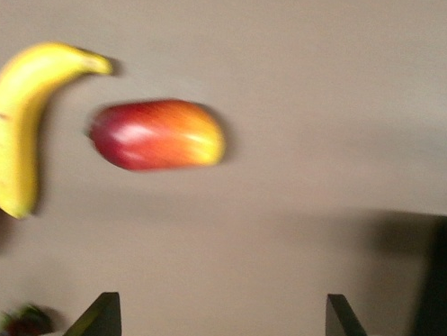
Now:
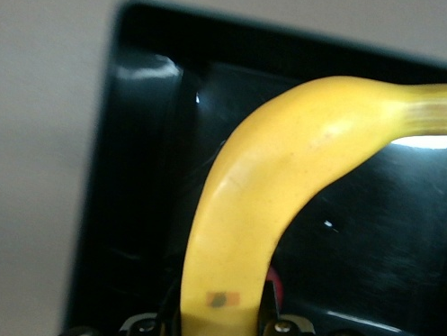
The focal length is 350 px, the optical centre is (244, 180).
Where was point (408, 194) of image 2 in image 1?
out of view
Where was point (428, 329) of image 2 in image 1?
out of view
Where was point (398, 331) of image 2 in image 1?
out of view
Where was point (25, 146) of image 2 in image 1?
[284, 291]
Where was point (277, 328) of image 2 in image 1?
on the gripper
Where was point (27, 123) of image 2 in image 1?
[286, 272]
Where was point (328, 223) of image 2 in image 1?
out of view
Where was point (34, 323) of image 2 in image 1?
out of view
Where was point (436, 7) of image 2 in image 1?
out of view
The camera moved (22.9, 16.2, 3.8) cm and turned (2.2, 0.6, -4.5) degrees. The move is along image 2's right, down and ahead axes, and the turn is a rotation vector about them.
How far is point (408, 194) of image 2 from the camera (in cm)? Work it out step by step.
Same point in image 1: out of view, so can't triangulate
Depth by eye ≈ 28.0 cm
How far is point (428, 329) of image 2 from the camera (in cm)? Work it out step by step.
Same point in image 1: out of view, so can't triangulate
Depth by eye ≈ 29.2 cm
